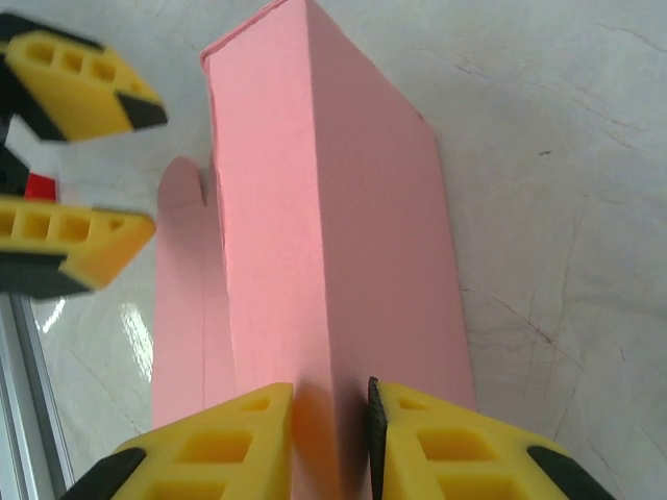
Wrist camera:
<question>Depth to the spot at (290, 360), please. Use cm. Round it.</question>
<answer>Estimated at 10 cm.</answer>
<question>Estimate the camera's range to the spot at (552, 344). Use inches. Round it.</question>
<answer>Close to 6 in.</answer>
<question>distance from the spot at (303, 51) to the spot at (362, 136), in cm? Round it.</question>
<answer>~3 cm</answer>
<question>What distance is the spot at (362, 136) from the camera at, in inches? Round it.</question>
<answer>5 in.</answer>
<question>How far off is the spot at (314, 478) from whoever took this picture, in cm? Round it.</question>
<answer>Depth: 9 cm.</answer>
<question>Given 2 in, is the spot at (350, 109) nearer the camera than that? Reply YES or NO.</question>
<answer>NO</answer>
